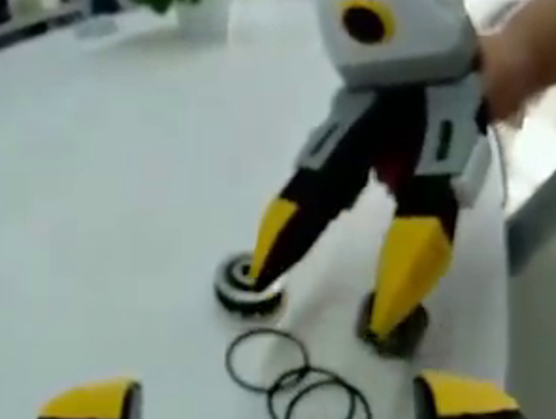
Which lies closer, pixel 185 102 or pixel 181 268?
pixel 181 268

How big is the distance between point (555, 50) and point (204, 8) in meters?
0.728

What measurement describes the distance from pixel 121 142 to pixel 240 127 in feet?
0.440

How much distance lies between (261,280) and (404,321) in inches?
3.32

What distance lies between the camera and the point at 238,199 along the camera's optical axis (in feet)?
1.086

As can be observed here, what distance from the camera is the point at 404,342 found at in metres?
0.203

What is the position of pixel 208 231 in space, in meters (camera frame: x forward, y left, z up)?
(0.297, 0.052, -0.016)

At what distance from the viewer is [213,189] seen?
0.342 m

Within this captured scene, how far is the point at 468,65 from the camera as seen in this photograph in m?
0.175

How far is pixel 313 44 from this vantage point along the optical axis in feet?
2.586

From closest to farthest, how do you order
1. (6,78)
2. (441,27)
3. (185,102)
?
(441,27)
(185,102)
(6,78)

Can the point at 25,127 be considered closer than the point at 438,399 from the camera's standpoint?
No

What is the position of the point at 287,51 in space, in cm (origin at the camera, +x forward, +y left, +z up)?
(72.2, -1.9, 29.9)

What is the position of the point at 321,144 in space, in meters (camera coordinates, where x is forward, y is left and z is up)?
(0.216, -0.024, 0.035)

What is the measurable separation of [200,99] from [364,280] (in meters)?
0.358

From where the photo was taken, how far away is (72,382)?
0.613 ft

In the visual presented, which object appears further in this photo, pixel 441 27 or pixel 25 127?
pixel 25 127

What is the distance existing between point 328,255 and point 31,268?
0.219 m

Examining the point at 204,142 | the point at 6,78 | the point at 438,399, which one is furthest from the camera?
the point at 6,78

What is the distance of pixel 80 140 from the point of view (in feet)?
1.361

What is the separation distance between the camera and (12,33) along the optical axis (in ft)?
6.215

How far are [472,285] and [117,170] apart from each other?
323 millimetres

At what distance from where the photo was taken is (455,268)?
0.271m
